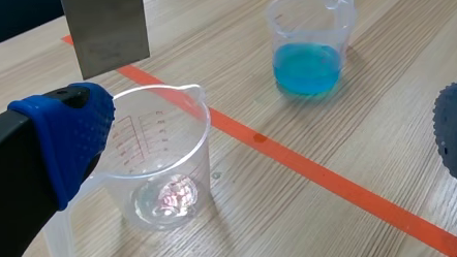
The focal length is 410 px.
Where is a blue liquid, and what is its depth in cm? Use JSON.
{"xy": [306, 67], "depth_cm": 42.5}
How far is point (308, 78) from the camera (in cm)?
43.2
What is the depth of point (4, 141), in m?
0.076
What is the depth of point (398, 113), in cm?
41.6
